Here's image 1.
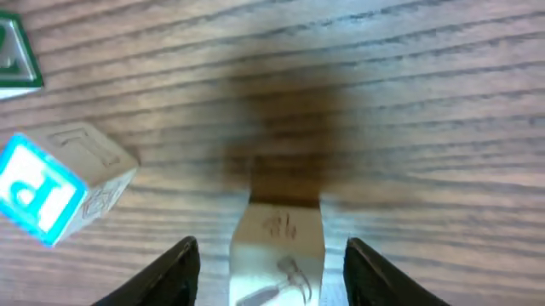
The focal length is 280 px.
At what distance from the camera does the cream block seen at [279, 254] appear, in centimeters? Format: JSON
{"value_cm": 8.5}
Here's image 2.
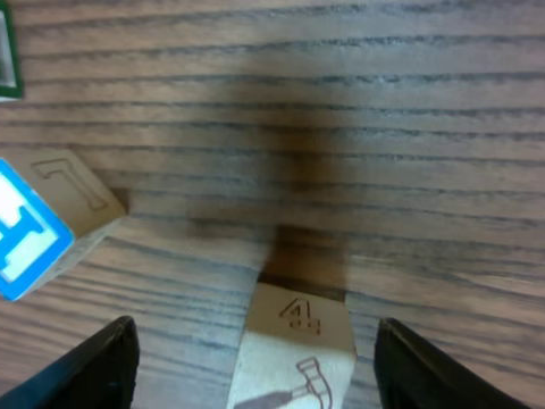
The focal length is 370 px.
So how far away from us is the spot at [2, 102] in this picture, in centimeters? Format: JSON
{"value_cm": 11.8}
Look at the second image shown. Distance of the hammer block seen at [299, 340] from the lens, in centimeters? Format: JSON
{"value_cm": 9.4}
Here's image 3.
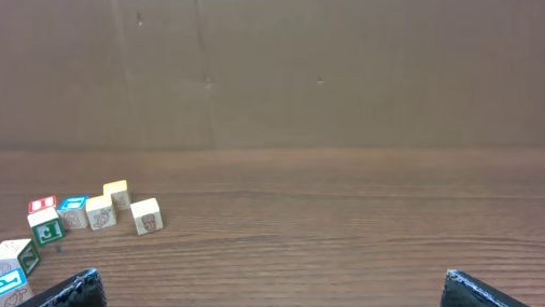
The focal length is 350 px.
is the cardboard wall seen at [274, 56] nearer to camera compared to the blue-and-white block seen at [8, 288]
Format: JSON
{"value": false}
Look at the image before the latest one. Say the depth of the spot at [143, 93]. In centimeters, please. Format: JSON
{"value_cm": 11.3}
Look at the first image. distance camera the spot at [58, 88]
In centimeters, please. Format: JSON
{"value_cm": 11.4}
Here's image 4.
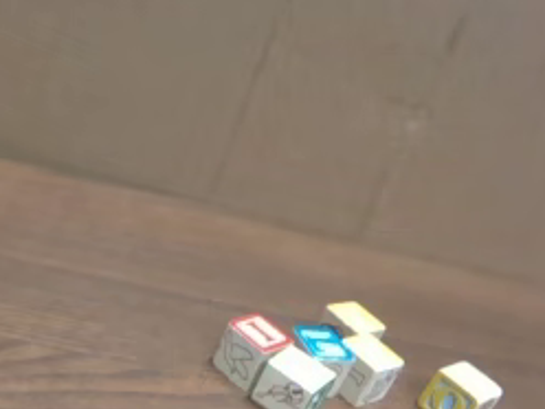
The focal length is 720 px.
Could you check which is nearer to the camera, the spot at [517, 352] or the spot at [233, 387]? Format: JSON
{"value": "spot at [233, 387]"}
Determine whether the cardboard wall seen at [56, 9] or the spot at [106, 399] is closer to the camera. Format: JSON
{"value": "spot at [106, 399]"}
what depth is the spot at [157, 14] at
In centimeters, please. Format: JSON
{"value_cm": 56.7}
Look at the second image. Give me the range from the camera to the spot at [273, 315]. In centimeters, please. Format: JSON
{"value_cm": 10.3}
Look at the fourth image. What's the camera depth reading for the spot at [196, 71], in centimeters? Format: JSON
{"value_cm": 59.4}
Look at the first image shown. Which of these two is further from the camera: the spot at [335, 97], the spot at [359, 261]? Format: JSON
{"value": "spot at [335, 97]"}
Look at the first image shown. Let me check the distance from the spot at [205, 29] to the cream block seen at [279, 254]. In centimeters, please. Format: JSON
{"value_cm": 8.3}
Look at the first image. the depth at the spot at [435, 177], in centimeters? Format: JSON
{"value_cm": 10.4}
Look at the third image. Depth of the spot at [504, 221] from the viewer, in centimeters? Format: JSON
{"value_cm": 40.8}
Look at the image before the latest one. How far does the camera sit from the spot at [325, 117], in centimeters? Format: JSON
{"value_cm": 60.2}
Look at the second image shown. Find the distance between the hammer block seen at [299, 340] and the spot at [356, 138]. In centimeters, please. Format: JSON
{"value_cm": 5.9}
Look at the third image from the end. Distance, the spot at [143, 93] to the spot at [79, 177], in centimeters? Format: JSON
{"value_cm": 3.3}
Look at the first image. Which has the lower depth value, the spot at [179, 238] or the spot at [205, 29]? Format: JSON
{"value": "spot at [205, 29]"}
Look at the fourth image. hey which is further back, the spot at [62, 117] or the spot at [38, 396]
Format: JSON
{"value": "spot at [62, 117]"}
